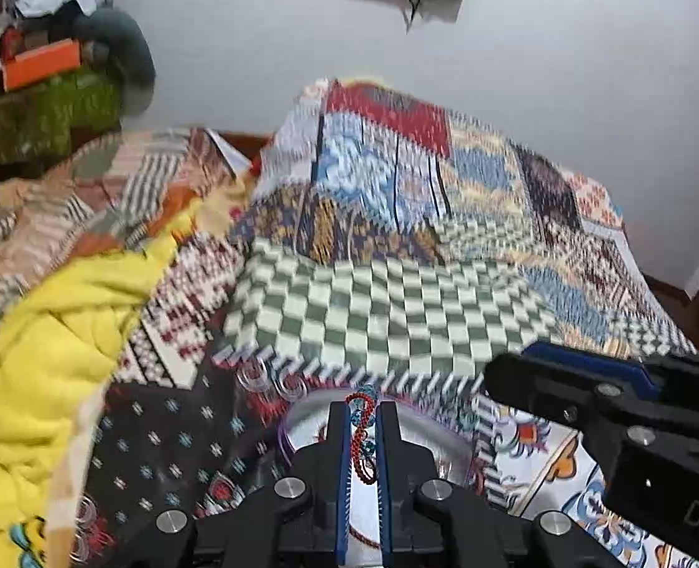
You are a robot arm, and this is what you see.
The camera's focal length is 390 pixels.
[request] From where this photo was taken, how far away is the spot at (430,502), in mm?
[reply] 71mm from the camera.
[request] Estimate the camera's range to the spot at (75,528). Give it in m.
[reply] 0.147m.
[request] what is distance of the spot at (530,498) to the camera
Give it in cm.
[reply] 18.9cm or so.
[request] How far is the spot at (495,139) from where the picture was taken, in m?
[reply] 0.713m.
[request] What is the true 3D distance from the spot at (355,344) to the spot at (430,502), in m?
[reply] Around 0.182m.
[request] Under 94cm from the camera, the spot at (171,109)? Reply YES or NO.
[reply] NO
